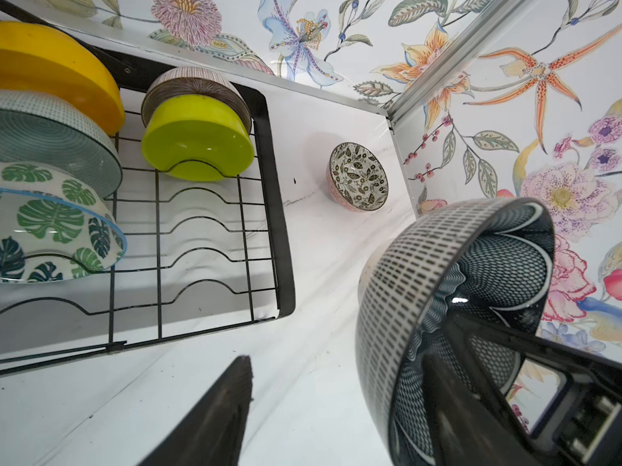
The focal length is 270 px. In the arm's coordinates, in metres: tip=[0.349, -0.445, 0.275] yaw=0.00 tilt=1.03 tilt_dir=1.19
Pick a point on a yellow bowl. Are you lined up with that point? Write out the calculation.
Yellow bowl: pixel (22, 63)
Spot straight below the gripper: (205, 367)
Offset right in the image ≈ -0.188 m
Offset up in the image ≈ 0.199 m
Image right, in the arm's axes = (cos(yaw), sin(yaw)) = (cos(0.00), sin(0.00)) = (1.000, 0.000)
Image up, in the arm's axes = (-sin(yaw), cos(yaw)) = (0.000, 1.000)
Move = offset right × image right + offset up × image up = -0.188 × (1.000, 0.000) + 0.199 × (0.000, 1.000) = (-0.188, 0.199) m
New position = tip + move = (0.349, -0.445) + (-0.188, 0.199) = (0.161, -0.246) m
Distance to move = √((-0.188)² + 0.199²) = 0.274 m
Lined up (within 0.02 m)? 0.274 ≥ 0.02, so no
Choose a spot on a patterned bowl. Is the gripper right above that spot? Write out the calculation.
Patterned bowl: pixel (38, 231)
Spot straight below the gripper: (205, 367)
Offset right in the image ≈ -0.163 m
Offset up in the image ≈ 0.104 m
Image right, in the arm's axes = (cos(yaw), sin(yaw)) = (cos(0.00), sin(0.00)) = (1.000, 0.000)
Image up, in the arm's axes = (-sin(yaw), cos(yaw)) = (0.000, 1.000)
Move = offset right × image right + offset up × image up = -0.163 × (1.000, 0.000) + 0.104 × (0.000, 1.000) = (-0.163, 0.104) m
New position = tip + move = (0.349, -0.445) + (-0.163, 0.104) = (0.186, -0.341) m
Distance to move = √((-0.163)² + 0.104²) = 0.193 m
Lined up (within 0.02 m)? 0.193 ≥ 0.02, so no
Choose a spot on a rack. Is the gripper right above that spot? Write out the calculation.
Rack: pixel (201, 276)
Spot straight below the gripper: (205, 367)
Offset right in the image ≈ -0.024 m
Offset up in the image ≈ 0.086 m
Image right, in the arm's axes = (cos(yaw), sin(yaw)) = (cos(0.00), sin(0.00)) = (1.000, 0.000)
Image up, in the arm's axes = (-sin(yaw), cos(yaw)) = (0.000, 1.000)
Move = offset right × image right + offset up × image up = -0.024 × (1.000, 0.000) + 0.086 × (0.000, 1.000) = (-0.024, 0.086) m
New position = tip + move = (0.349, -0.445) + (-0.024, 0.086) = (0.325, -0.359) m
Distance to move = √((-0.024)² + 0.086²) = 0.089 m
Lined up (within 0.02 m)? 0.089 ≥ 0.02, so no
